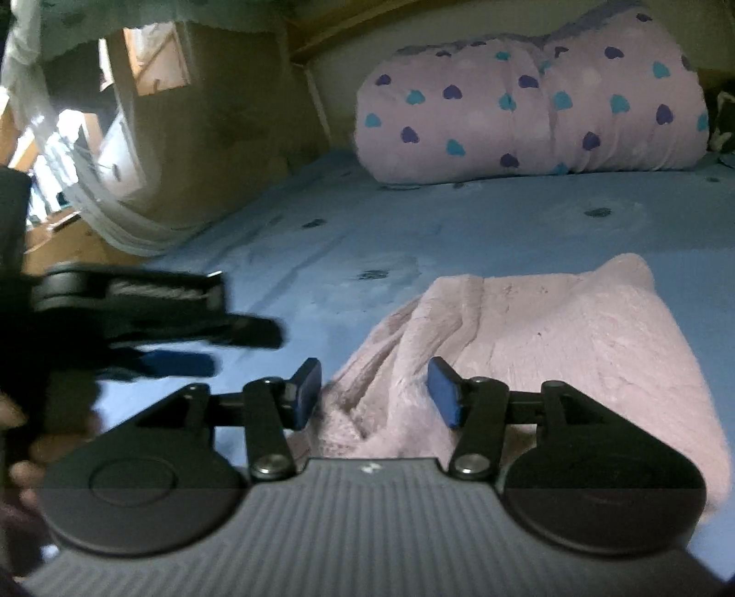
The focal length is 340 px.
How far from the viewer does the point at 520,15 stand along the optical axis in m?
0.836

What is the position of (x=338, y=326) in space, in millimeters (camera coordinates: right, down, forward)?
(-37, 43, 358)

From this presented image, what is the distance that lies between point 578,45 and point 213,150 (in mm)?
1106

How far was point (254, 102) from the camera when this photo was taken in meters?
1.131

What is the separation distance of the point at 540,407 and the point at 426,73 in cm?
79.5

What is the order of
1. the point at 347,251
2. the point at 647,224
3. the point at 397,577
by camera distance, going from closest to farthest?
the point at 397,577 < the point at 647,224 < the point at 347,251

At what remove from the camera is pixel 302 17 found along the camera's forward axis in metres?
1.177

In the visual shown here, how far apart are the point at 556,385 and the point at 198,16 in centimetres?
140.6

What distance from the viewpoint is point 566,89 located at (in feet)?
1.670

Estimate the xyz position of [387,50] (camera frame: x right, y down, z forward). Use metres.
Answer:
(0.059, -0.963, 1.155)

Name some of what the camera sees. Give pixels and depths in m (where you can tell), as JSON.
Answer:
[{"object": "small pale pink fluffy garment", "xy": [551, 331]}, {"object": "blue bed sheet", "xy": [414, 221], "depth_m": 0.609}, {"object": "white curtain", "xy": [92, 184], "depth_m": 0.673}]

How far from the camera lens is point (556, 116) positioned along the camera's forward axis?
54.1 cm

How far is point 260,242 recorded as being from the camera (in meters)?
0.776

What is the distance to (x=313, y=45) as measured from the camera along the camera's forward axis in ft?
3.919

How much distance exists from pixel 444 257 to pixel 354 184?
0.706 meters

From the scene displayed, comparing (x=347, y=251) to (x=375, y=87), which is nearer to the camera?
(x=347, y=251)

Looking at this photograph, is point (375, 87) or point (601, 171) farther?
point (375, 87)

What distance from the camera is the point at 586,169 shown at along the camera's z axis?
23.05 inches
